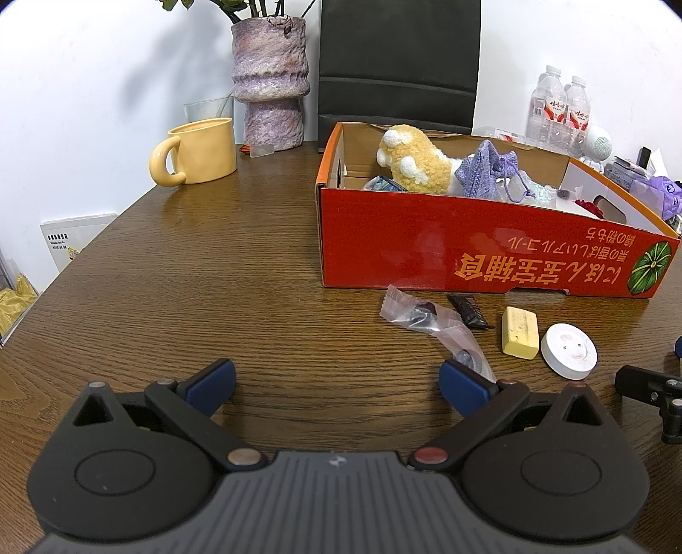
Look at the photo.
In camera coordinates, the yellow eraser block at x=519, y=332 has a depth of 16.1 centimetres.
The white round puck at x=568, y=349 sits 15.2 centimetres from the camera.
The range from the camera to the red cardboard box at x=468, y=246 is 18.2 centimetres.
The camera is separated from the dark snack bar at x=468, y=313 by 18.6 centimetres.
